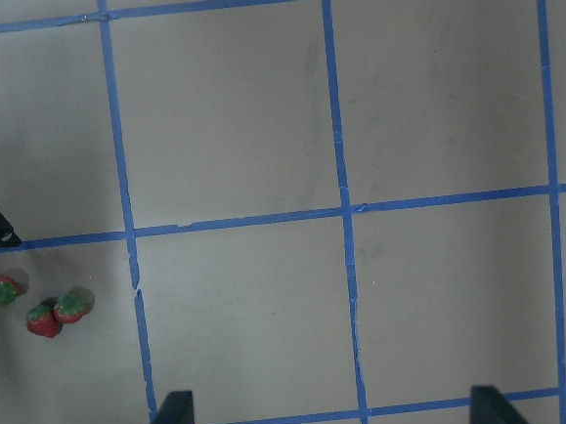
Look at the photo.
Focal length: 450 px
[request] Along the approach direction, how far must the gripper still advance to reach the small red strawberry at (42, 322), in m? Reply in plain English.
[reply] The fingertips would come level with the small red strawberry at (42, 322) after a forward move of 0.321 m.
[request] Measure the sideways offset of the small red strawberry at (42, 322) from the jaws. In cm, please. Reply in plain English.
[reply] The left/right gap between the gripper fingers and the small red strawberry at (42, 322) measures 28.8 cm left.
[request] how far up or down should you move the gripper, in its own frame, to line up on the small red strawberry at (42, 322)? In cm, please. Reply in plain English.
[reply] The TCP, moving up or down in the end effector's frame to center on the small red strawberry at (42, 322), needs to go 7.1 cm down.
